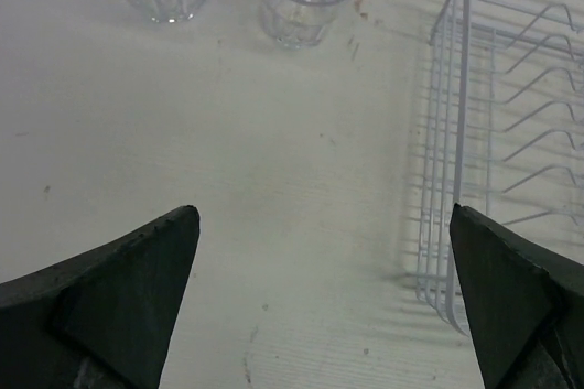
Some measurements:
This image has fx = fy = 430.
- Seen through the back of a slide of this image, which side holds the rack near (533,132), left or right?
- left
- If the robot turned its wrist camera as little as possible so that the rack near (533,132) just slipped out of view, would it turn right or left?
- left
